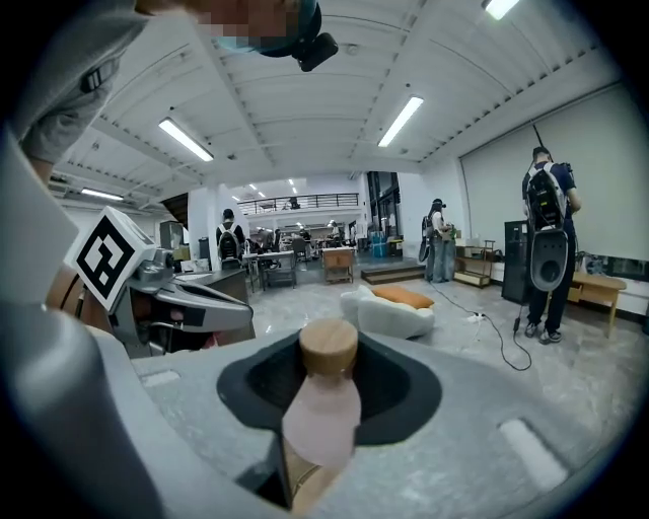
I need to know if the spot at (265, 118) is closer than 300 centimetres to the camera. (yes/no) Yes
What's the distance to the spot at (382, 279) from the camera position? Approximately 306.3 centimetres.
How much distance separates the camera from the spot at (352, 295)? Maybe 138.4 centimetres.
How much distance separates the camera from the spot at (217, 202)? 317.5 centimetres, roughly.
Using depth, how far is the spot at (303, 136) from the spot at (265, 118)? Straight line: 79.2 centimetres.
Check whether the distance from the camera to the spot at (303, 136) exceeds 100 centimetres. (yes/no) Yes
